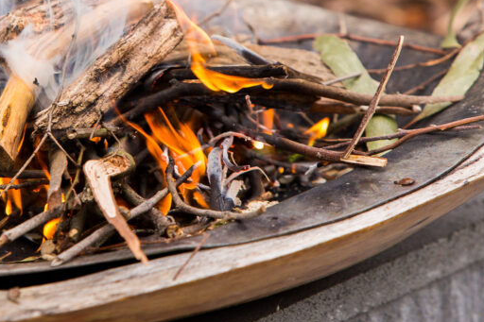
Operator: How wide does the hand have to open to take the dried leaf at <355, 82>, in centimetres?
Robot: 1.8 cm
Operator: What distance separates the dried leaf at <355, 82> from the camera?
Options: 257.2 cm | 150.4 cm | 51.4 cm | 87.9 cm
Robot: 87.9 cm
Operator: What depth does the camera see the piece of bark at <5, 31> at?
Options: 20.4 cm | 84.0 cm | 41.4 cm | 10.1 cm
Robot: 84.0 cm
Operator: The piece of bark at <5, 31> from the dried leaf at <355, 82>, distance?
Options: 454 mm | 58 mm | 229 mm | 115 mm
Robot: 229 mm
